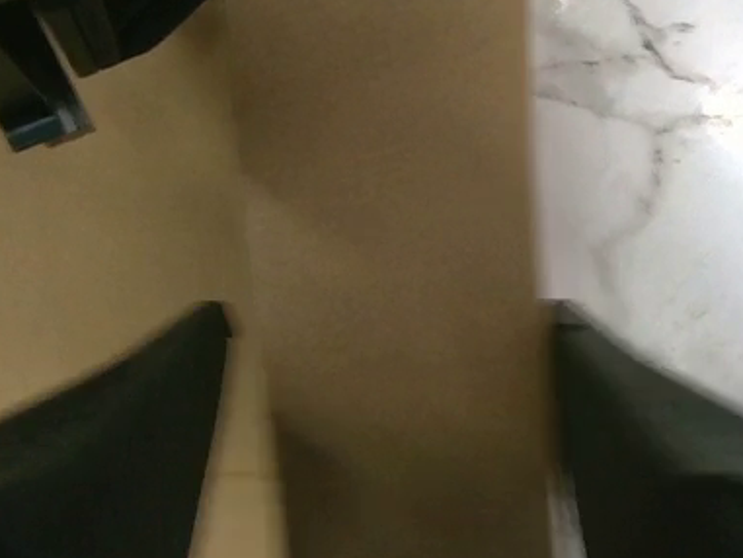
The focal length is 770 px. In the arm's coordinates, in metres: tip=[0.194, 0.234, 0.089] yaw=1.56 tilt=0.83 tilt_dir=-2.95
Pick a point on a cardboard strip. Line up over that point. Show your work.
Cardboard strip: at (383, 77)
Where the gripper would land: (385, 317)
Offset right in the picture ≈ 0.006 m
Offset up in the picture ≈ 0.043 m
Picture right, in the arm's axes = (cos(yaw), sin(yaw)) = (cos(1.56), sin(1.56)) = (0.011, 1.000)
Picture up, in the arm's axes = (-sin(yaw), cos(yaw)) = (-1.000, 0.011)
Move = offset right · picture right + offset up · picture up = 0.006 · (0.011, 1.000) + 0.043 · (-1.000, 0.011) = (-0.043, 0.006) m
New position = tip + move = (0.194, 0.234) + (-0.043, 0.006) = (0.151, 0.240) m
Distance to move = √((-0.043)² + 0.006²) = 0.043 m
Already lined up (within 0.02 m)? 0.043 ≥ 0.02, so no
